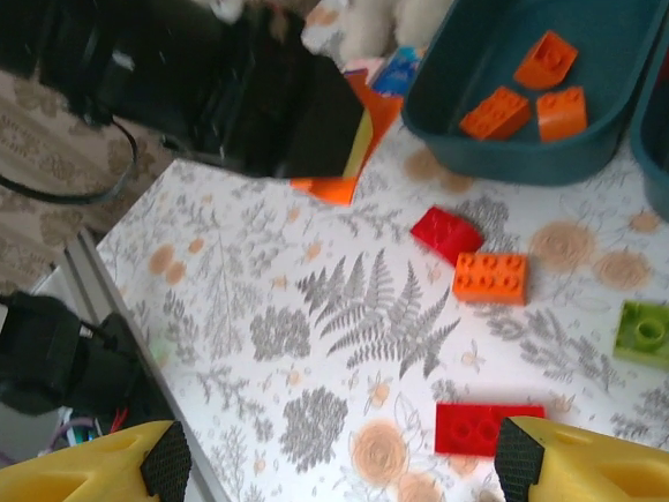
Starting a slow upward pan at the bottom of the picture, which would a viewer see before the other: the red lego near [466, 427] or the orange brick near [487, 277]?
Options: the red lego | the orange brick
the red lego
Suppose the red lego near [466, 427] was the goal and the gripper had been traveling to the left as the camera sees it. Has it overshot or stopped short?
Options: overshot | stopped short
overshot
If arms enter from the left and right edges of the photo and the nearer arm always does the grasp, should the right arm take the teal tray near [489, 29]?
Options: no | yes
yes
